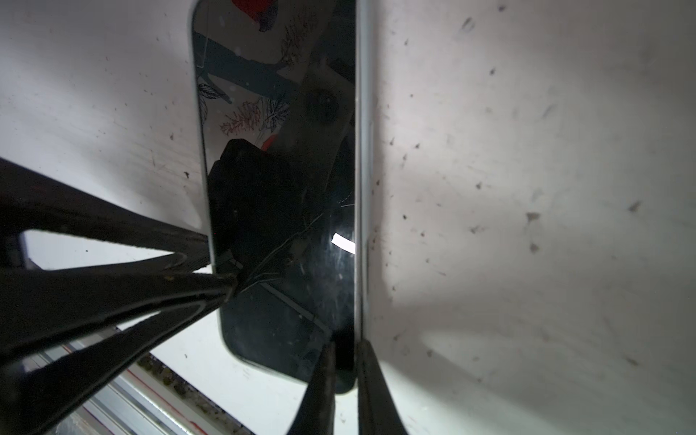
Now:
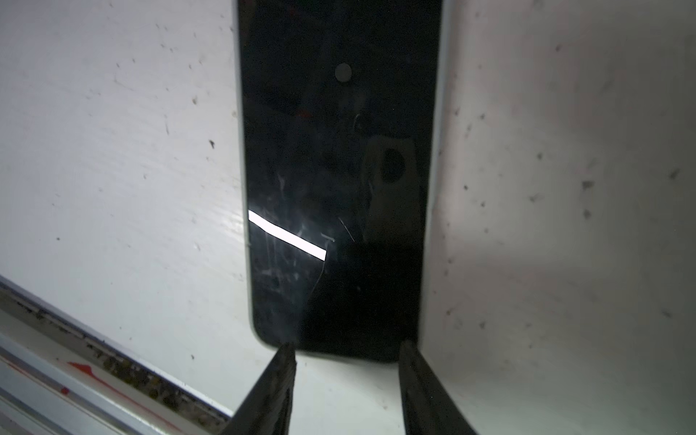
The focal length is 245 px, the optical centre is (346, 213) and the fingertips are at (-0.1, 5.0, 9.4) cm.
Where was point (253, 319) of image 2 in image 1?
[222, 330]
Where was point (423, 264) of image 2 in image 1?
[362, 292]
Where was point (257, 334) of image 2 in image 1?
[226, 344]
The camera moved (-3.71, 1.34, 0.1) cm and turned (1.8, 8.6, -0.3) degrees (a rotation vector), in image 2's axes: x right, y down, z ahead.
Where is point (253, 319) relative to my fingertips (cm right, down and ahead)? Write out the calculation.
Match in image 1: (222, 330)
Lens distortion: small
With the camera's turn undone = (222, 330) rotated by (-1.8, -8.6, 0.3) degrees = (168, 351)
Parallax in x = 168 − 253 = -85 px
Pixels from centre = 168 − 346 = -178 px
Depth = (focal length × move right − pixels from centre × move ahead) ÷ parallax = (245 × (-3.71) − (-178) × 0.1) ÷ (-85) = (-908.95 − (-17.8)) ÷ (-85) = -891.15 ÷ (-85) = 10.5 cm
Right of the camera ≈ -4.0 cm
Down from the camera ≈ 4.3 cm
From the fingertips = (right, down, depth) − fingertips = (-4.0, 4.3, 10.5) − (-0.1, 5.0, 9.4) = (-3.9, -0.7, 1.1) cm
Between the fingers? maybe
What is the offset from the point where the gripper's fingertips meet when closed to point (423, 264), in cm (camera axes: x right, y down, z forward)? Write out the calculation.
Match in image 1: (362, 292)
Lens distortion: small
With the camera's turn undone = (362, 292) rotated by (-1.8, -8.6, 0.3) degrees = (325, 301)
Parallax in x = 325 − 423 = -98 px
Pixels from centre = 325 − 346 = -21 px
Depth = (focal length × move right − pixels from centre × move ahead) ÷ parallax = (245 × (-3.71) − (-21) × 0.1) ÷ (-98) = (-908.95 − (-2.1)) ÷ (-98) = -906.85 ÷ (-98) = 9.3 cm
Right of the camera = (x − centre x) × depth ÷ focal length = (423 − 346) × 9.3 ÷ 245 = 2.9 cm
Down from the camera = (y − centre y) × depth ÷ focal length = (264 − 213) × 9.3 ÷ 245 = 1.9 cm
From the fingertips = (right, down, depth) − fingertips = (2.9, 1.9, 9.3) − (-0.1, 5.0, 9.4) = (3.0, -3.1, -0.1) cm
Between the fingers? no
